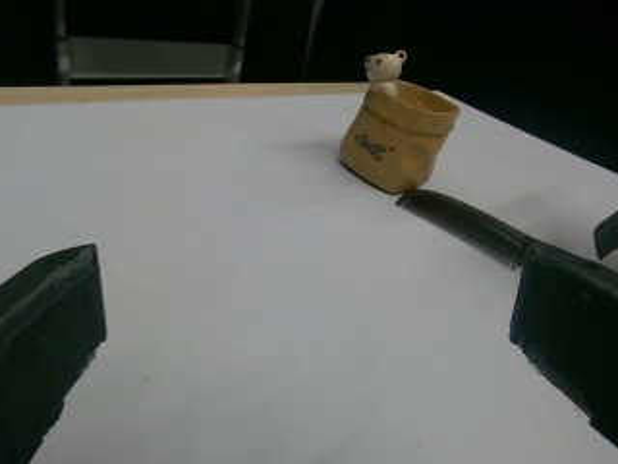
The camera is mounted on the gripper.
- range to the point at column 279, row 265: 26.0 cm
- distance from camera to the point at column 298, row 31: 206.2 cm
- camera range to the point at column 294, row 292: 24.5 cm
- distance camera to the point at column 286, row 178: 35.1 cm
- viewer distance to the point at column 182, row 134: 36.7 cm
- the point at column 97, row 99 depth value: 38.2 cm
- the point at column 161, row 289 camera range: 21.9 cm
